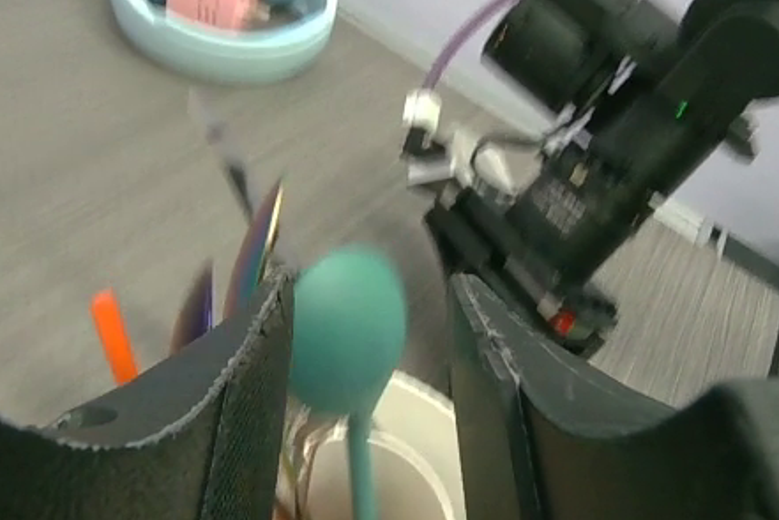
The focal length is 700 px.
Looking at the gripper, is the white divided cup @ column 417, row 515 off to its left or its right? right
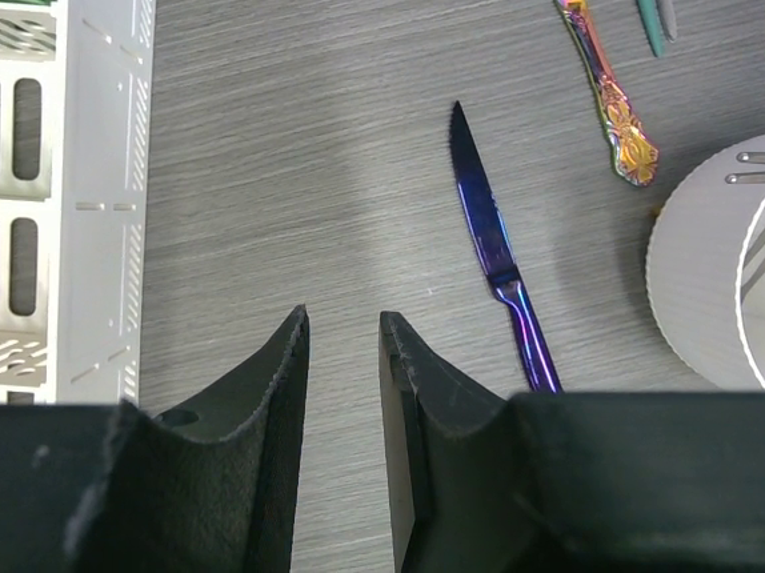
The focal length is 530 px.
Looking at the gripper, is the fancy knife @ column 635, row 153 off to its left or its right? right
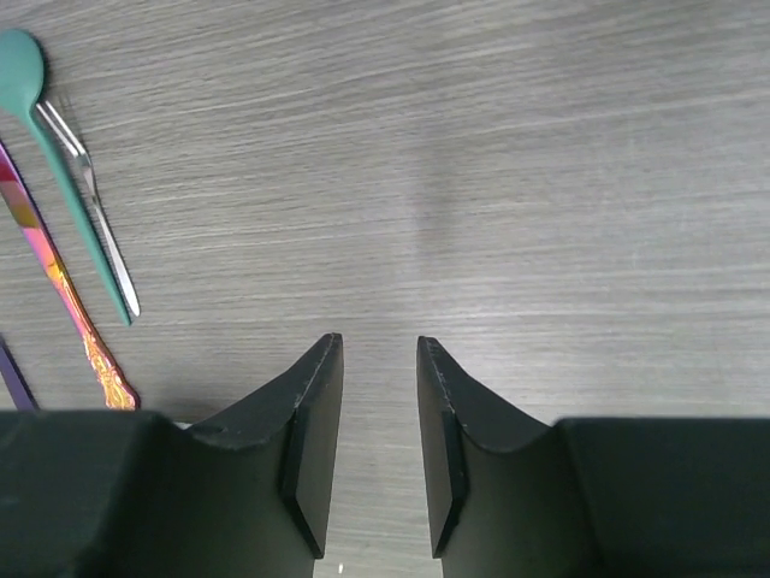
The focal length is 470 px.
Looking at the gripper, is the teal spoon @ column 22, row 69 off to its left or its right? left
